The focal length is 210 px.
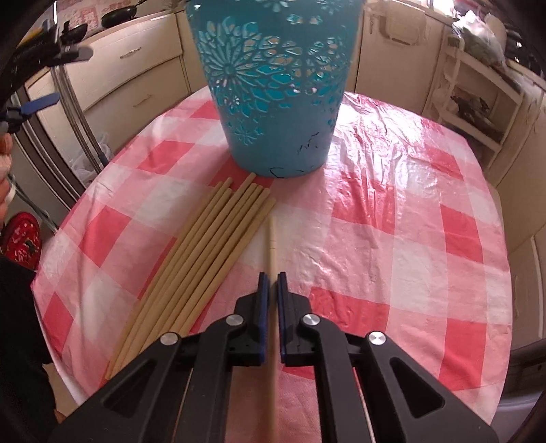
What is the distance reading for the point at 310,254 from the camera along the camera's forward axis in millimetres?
138

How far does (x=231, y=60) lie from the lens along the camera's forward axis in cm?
9.0

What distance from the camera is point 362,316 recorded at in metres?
0.11

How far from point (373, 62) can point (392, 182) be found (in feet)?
3.05

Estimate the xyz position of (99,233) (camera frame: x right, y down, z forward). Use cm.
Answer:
(-16.8, 0.6, 15.2)

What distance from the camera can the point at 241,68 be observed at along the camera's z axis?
0.10 m

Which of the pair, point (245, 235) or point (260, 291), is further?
point (245, 235)

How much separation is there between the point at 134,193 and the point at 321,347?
21.0 centimetres

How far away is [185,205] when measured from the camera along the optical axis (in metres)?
0.17

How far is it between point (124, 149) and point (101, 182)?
62mm

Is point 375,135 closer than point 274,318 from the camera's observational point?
No

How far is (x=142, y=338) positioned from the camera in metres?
0.10

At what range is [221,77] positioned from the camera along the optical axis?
105mm

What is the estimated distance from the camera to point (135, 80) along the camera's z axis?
0.75 meters

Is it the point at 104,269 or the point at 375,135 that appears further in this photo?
the point at 375,135

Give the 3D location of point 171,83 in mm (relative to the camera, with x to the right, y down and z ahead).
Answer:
(-658, -939, 1009)

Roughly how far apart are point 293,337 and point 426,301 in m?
0.11
